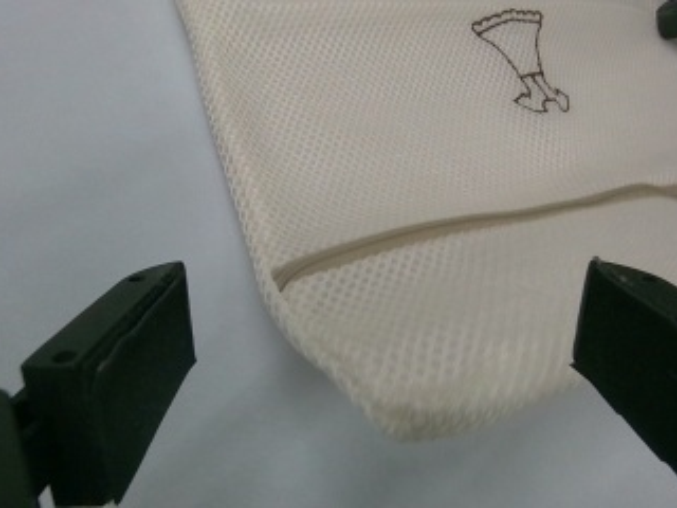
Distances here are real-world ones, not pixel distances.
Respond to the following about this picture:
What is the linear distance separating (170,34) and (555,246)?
0.22 metres

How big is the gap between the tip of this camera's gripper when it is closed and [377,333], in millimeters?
69

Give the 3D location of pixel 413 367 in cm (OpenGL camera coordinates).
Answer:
(2.8, -4.2, -17.2)

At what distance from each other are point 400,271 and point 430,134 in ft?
0.29

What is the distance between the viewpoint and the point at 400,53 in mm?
269

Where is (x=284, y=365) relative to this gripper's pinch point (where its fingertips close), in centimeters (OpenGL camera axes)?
(-2.9, -3.3, -5.2)

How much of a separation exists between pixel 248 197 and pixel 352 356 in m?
0.08

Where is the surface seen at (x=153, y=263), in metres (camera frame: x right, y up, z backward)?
(-0.071, -0.004, -0.175)

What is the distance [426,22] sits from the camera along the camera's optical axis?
28.7 centimetres

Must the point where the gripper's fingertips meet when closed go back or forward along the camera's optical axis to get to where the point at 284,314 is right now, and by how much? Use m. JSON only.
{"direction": "forward", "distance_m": 0.058}

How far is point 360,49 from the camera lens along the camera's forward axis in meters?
0.26

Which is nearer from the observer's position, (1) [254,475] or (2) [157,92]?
(1) [254,475]

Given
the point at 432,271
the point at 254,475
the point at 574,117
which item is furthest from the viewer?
the point at 574,117

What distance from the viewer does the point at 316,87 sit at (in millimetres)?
242

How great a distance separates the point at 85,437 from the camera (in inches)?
2.50

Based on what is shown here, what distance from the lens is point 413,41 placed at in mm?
276

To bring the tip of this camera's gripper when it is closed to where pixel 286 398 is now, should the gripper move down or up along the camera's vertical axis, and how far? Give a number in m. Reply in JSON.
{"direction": "down", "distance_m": 0.043}

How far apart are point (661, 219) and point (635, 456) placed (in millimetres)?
142

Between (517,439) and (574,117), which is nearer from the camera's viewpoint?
(517,439)

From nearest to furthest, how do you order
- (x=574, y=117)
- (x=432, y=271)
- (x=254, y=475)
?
(x=254, y=475) → (x=432, y=271) → (x=574, y=117)

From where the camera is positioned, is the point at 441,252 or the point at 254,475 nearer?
the point at 254,475

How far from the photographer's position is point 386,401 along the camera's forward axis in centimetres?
16.3

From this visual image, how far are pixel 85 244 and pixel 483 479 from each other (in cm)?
17.0

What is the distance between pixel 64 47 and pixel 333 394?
0.20 m

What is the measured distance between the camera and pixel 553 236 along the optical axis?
231mm

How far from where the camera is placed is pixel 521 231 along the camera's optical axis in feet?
0.75

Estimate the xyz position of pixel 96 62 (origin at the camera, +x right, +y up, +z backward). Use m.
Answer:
(-0.115, 0.091, -0.216)
